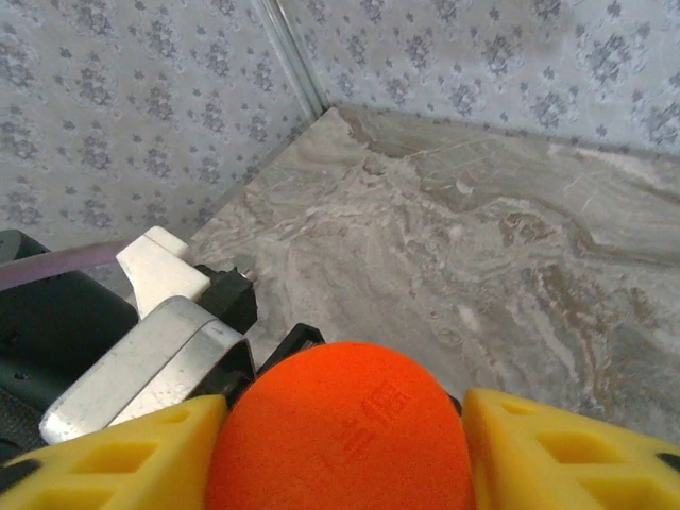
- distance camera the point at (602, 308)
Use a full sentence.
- From the viewpoint of this photo, the point at (602, 308) is 350 mm away.
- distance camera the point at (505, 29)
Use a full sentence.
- From the viewpoint of this photo, the point at (505, 29) is 449 mm away.
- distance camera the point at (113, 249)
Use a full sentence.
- From the viewpoint of this photo, the point at (113, 249) is 125 mm away.
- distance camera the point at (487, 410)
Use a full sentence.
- From the viewpoint of this photo, the point at (487, 410) is 80 mm away.
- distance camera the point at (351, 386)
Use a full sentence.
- From the viewpoint of this photo, the point at (351, 386) is 82 mm away.
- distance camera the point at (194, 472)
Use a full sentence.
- From the viewpoint of this photo, the point at (194, 472) is 74 mm away.
